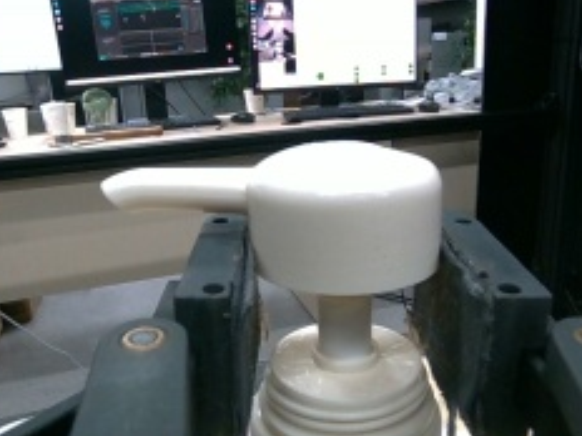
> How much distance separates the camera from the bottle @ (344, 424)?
Maybe 3.0 inches.
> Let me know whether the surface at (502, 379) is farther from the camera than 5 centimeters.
yes
